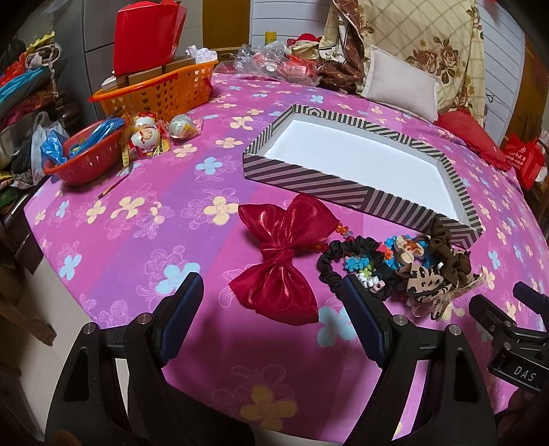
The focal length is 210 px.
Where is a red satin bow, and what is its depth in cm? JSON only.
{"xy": [273, 288], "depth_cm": 15.1}
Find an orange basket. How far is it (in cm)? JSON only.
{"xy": [168, 95], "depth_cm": 34.3}
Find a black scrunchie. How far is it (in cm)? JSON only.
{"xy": [361, 246], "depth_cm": 17.4}
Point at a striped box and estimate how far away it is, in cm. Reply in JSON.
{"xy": [275, 172], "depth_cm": 23.7}
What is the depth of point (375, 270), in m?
0.168
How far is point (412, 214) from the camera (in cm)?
20.2
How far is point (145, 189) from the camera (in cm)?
24.5
